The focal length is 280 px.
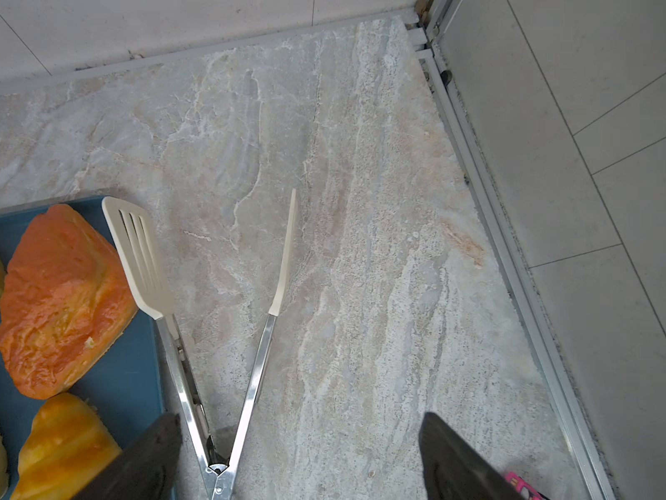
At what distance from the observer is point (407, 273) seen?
0.281 metres

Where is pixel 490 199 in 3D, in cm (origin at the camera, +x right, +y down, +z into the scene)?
(18.3, -5.4, 37.0)

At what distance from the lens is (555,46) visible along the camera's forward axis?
0.291 metres

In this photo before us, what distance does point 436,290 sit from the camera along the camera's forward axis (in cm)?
28.2

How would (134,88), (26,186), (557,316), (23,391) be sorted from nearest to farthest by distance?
(23,391) < (26,186) < (134,88) < (557,316)

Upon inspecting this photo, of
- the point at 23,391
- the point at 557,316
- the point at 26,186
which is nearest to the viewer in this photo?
the point at 23,391

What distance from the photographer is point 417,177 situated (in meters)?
0.309

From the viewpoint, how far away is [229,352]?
0.767 feet

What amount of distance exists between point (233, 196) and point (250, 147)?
5.3cm

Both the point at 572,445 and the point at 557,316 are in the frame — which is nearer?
the point at 572,445

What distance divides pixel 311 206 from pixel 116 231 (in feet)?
0.548

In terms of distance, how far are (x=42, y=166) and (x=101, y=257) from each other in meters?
0.131

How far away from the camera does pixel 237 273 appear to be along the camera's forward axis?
25.2 centimetres

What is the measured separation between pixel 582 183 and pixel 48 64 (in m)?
0.550

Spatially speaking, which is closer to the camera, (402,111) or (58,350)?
(58,350)

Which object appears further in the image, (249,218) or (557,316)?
(557,316)

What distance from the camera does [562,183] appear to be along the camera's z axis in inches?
12.09

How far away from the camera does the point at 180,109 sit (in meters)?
0.283

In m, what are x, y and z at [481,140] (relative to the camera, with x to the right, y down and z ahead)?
(0.177, -0.123, 0.383)

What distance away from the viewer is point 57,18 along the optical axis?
0.252 metres

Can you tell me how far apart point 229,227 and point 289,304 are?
0.090m

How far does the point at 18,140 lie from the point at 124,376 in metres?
0.250

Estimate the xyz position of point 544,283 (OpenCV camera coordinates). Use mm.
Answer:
(227, 36, 342)
